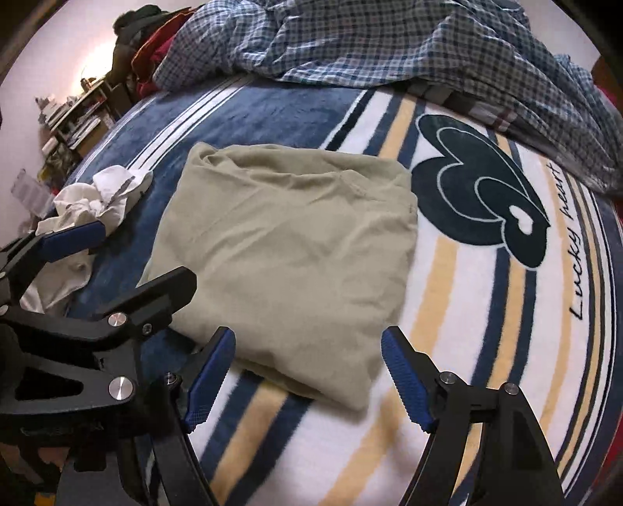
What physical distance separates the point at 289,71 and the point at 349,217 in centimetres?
36.4

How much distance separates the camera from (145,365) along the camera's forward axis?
180 millimetres

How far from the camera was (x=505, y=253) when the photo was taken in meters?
0.18

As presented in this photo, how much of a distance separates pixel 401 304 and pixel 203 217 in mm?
184

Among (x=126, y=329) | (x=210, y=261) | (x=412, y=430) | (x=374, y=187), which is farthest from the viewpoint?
(x=374, y=187)

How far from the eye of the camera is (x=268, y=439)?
0.14m

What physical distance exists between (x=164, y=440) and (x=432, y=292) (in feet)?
0.65

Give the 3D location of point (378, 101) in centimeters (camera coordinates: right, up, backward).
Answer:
(10.8, 26.2, -31.2)

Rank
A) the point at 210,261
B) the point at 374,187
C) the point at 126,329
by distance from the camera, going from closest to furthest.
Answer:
the point at 126,329
the point at 210,261
the point at 374,187

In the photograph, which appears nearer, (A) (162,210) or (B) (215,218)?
(B) (215,218)

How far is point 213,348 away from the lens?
9.0 centimetres

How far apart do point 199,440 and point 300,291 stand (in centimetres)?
15.2

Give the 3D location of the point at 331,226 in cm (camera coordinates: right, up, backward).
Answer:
(1.7, 3.2, -20.7)

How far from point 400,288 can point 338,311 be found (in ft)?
0.17

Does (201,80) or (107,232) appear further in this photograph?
(201,80)

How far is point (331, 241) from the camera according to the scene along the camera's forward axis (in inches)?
7.91

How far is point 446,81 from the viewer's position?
0.27 meters

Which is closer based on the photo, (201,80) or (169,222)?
(169,222)

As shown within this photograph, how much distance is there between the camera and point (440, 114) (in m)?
0.29

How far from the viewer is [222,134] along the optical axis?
319 mm

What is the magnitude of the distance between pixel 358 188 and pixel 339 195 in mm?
21

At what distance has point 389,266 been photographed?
18.5 centimetres

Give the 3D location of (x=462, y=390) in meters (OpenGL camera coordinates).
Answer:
(0.053, -0.045, -0.063)
